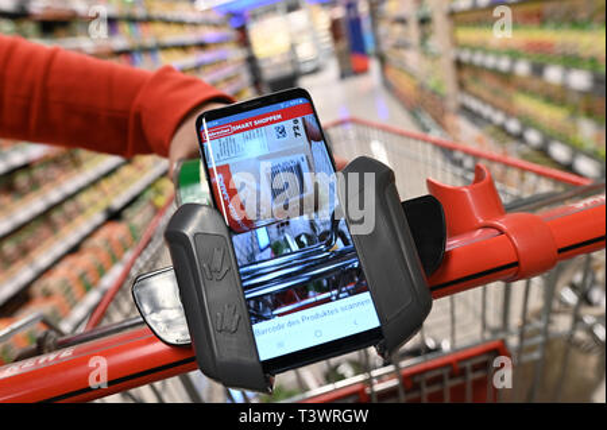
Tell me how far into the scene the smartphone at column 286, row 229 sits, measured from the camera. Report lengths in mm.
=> roughly 341 mm
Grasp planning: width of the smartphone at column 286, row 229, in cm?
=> roughly 5.8 cm
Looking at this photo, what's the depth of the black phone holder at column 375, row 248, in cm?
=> roughly 33.8 cm
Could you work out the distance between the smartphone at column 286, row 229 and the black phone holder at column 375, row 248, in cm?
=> roughly 5.0 cm
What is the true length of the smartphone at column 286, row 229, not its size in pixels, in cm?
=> roughly 14.8 cm
